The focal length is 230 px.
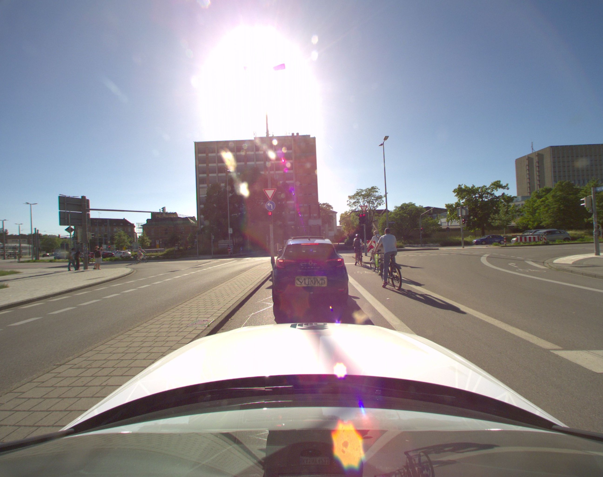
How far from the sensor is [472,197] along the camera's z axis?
46.6 m

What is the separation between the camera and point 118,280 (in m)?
11.2

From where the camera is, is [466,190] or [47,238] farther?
[47,238]

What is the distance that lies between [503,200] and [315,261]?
52414 millimetres

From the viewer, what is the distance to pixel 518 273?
8.75 m

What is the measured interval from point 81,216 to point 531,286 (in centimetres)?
2902

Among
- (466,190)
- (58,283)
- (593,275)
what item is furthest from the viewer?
(466,190)

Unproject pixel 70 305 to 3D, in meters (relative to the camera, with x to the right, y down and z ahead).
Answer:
(-6.53, 1.88, 6.26)

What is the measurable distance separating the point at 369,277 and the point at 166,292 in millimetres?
6979

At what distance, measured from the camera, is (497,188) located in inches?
1732

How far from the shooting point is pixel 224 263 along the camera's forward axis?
668 inches

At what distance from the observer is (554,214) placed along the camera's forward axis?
46.2 m

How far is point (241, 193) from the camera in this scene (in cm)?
5019

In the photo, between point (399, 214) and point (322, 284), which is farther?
point (399, 214)

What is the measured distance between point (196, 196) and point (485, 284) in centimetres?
8600

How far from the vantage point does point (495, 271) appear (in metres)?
9.35

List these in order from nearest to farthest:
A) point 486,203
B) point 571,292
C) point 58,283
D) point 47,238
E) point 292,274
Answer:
point 292,274 → point 571,292 → point 58,283 → point 486,203 → point 47,238

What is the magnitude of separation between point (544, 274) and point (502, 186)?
46.3m

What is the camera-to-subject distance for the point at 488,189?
46.7 metres

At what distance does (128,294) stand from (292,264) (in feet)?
18.9

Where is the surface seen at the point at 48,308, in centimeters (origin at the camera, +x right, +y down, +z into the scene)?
(-688, 189, 603)

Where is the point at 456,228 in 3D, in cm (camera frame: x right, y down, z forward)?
(3698, -206, 5549)

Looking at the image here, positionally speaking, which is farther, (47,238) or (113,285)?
(47,238)
